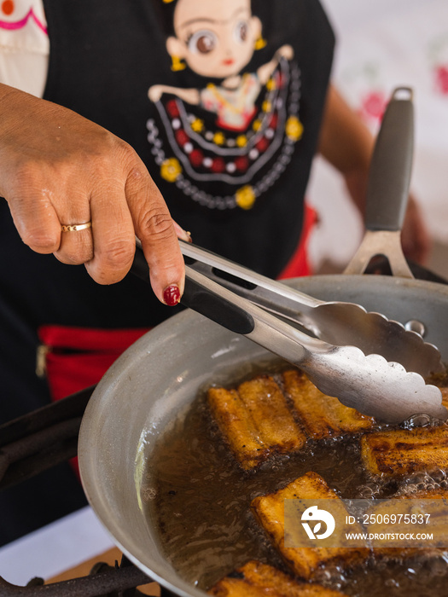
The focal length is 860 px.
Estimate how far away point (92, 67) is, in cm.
55.1
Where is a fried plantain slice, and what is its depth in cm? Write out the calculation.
Pixel: (277, 527)
Endpoints: (276, 491), (347, 566)
Size in the image = sqrt((347 - 276)^2 + (566 - 491)^2) = 103 px
Physical size: about 5.0 cm
Depth = focal length * physical size / size in the image = 860 * 5.0 / 103 = 41.7 cm
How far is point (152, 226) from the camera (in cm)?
41.9
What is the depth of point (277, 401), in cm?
49.0
